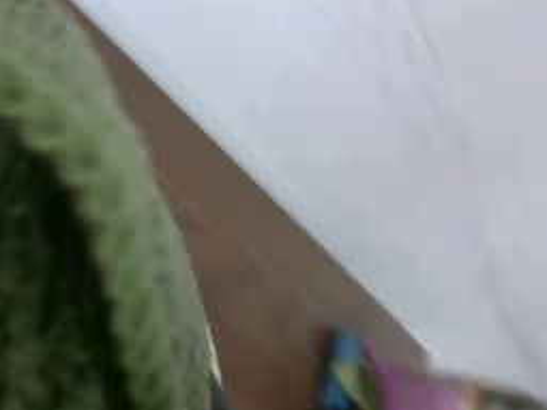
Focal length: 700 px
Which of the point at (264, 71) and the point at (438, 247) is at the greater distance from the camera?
point at (438, 247)
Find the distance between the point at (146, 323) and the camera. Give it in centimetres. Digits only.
7.3
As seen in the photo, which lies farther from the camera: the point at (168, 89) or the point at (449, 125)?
point at (449, 125)
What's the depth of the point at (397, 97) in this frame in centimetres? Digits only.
50.7
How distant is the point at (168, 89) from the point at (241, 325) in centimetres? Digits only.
19.8
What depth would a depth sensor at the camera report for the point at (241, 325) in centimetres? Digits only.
55.4
